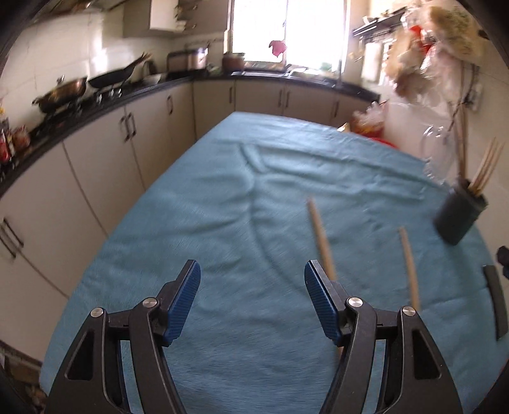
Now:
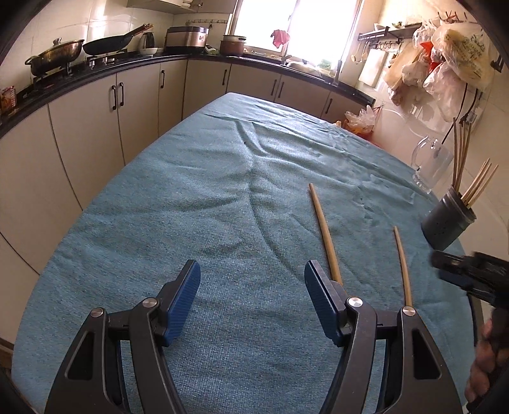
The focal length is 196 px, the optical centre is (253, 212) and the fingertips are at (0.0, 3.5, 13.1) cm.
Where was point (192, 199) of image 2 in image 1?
[197, 224]
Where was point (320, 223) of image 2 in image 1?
[318, 234]
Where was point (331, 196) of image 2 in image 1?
[331, 205]
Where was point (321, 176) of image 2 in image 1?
[322, 186]
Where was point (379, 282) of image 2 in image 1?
[381, 286]
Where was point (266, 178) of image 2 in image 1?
[266, 196]
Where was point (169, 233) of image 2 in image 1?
[178, 255]
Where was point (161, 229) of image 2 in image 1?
[171, 252]
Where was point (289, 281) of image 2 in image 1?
[285, 291]
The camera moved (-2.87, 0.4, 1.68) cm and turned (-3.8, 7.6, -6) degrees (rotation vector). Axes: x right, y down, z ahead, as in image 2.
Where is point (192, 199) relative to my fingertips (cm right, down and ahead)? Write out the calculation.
Match in image 1: (197, 224)
Lens distortion: small
With the camera's turn undone = (197, 224) rotated by (3.8, -7.6, 6) degrees = (167, 204)
Parallax in x = 167 - 192 = -25 px
Pixels from centre = 167 - 253 = -86 px
Depth = (focal length × move right - pixels from centre × move ahead) / parallax = (196 × (-2.87) - (-86) × 1.68) / (-25) = (-562.52 - (-144.48)) / (-25) = -418.04 / (-25) = 16.7 cm
Right of the camera = (x - centre x) × depth / focal length = (192 - 253) × 16.7 / 196 = -5.2 cm
Down from the camera = (y - centre y) × depth / focal length = (199 - 212) × 16.7 / 196 = -1.1 cm
Offset = (right, down, depth) - fingertips = (-5.2, -1.1, 16.7) - (0.0, 3.5, 13.1) = (-5.2, -4.6, 3.6) cm
Between the fingers? no
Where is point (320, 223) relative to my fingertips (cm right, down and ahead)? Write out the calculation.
Match in image 1: (318, 234)
Lens distortion: small
With the camera's turn undone = (318, 234) rotated by (3.8, -7.6, 6) degrees = (288, 225)
Parallax in x = 288 - 320 = -32 px
Pixels from centre = 288 - 253 = 35 px
Depth = (focal length × move right - pixels from centre × move ahead) / parallax = (196 × (-2.87) - 35 × 1.68) / (-32) = (-562.52 - 58.8) / (-32) = -621.32 / (-32) = 19.4 cm
Right of the camera ≈ 6.9 cm
Down from the camera ≈ 1.2 cm
Offset = (right, down, depth) - fingertips = (6.9, 1.2, 19.4) - (0.0, 3.5, 13.1) = (6.9, -2.3, 6.3) cm
Between the fingers? no
